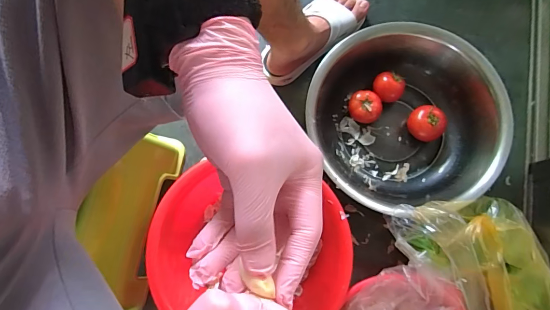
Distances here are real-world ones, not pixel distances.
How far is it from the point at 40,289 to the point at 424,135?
26.35 inches

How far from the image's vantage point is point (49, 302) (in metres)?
0.351

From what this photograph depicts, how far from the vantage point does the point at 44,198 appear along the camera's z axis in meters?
0.346

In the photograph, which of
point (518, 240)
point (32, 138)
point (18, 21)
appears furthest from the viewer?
point (518, 240)

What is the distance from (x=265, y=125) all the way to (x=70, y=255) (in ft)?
1.028

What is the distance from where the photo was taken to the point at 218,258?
21.2 cm

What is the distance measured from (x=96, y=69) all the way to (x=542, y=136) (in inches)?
34.75

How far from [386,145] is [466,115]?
16.9 centimetres

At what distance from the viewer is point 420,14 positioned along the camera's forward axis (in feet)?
2.709

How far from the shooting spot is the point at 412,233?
1.946 ft

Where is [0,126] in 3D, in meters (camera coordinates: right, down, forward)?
(-0.235, -0.025, 0.301)

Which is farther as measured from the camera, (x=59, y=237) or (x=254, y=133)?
(x=59, y=237)

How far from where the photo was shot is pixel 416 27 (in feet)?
2.284

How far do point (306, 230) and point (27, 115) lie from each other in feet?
0.908

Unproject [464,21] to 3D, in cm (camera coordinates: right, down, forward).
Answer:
(43.9, -30.8, 81.4)

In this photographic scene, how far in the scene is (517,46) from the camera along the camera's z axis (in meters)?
0.793

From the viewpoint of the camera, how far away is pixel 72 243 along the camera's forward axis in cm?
39.0

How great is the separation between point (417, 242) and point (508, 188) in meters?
0.287

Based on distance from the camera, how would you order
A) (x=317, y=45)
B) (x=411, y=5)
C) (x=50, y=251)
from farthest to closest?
(x=411, y=5), (x=317, y=45), (x=50, y=251)

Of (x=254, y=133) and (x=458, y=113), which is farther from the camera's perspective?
(x=458, y=113)

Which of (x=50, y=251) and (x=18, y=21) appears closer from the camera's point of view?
(x=18, y=21)

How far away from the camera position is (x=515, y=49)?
0.792m

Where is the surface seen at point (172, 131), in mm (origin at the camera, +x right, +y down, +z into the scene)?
(-226, -52, 776)
